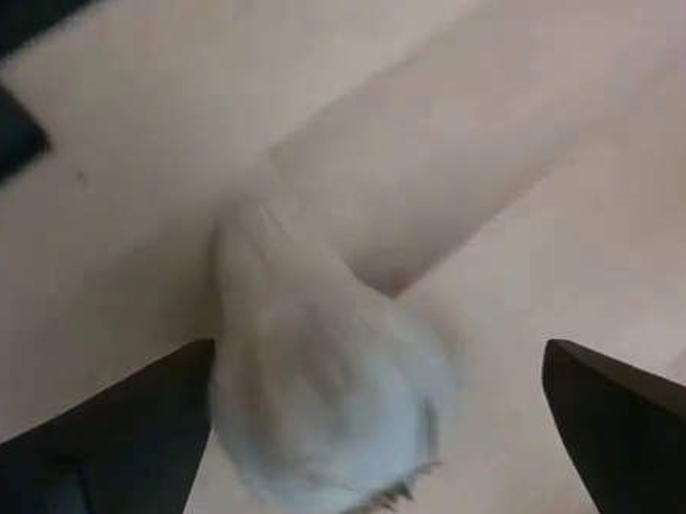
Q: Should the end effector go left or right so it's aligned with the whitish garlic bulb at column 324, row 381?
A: The whitish garlic bulb at column 324, row 381? left.
